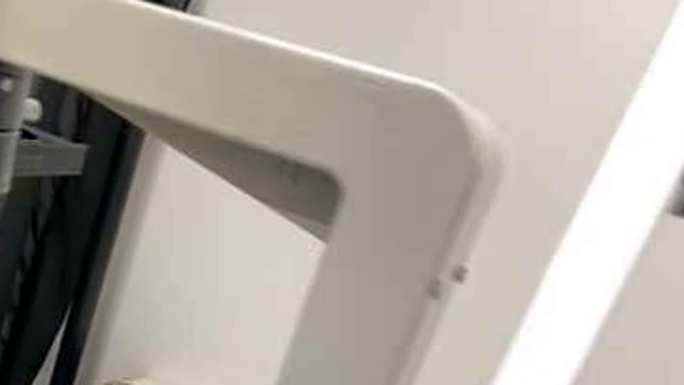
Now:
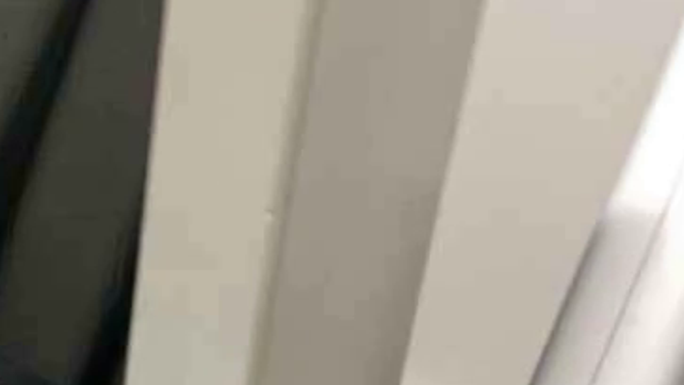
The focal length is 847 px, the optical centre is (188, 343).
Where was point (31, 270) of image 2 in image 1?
out of view
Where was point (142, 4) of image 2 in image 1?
out of view
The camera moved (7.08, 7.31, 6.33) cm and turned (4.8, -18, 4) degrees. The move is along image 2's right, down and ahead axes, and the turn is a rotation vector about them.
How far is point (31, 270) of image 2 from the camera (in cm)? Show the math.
In image 1: out of view, so can't triangulate
Estimated depth ≈ 83.7 cm
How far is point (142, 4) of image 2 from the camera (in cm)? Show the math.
In image 1: out of view, so can't triangulate
Estimated depth ≈ 82.1 cm
